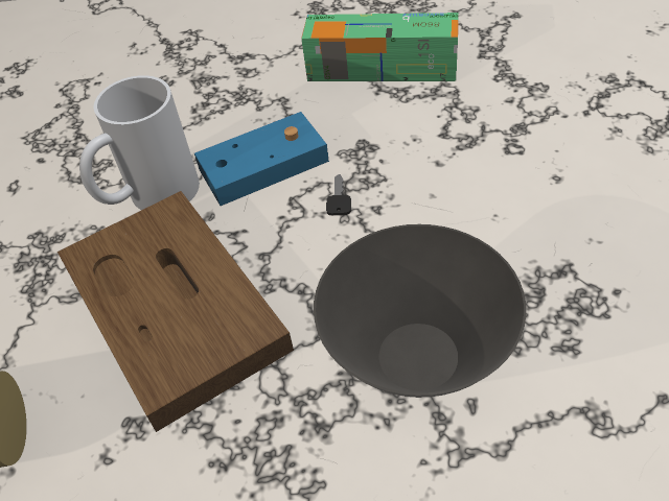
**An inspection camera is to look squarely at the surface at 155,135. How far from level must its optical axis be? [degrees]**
0

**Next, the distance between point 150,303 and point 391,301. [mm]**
190

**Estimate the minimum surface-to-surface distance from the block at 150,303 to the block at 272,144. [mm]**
26

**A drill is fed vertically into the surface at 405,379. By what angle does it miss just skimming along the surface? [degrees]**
90

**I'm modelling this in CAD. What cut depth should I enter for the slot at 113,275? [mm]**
5

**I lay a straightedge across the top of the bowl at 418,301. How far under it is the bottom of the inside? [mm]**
68

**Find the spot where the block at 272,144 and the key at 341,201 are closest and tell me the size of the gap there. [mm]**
23

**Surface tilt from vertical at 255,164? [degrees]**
90

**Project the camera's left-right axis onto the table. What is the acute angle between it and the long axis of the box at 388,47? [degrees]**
7

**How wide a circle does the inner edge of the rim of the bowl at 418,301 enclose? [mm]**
138

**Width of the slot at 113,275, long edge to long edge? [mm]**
25

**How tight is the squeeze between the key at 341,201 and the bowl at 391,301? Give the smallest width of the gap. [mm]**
115

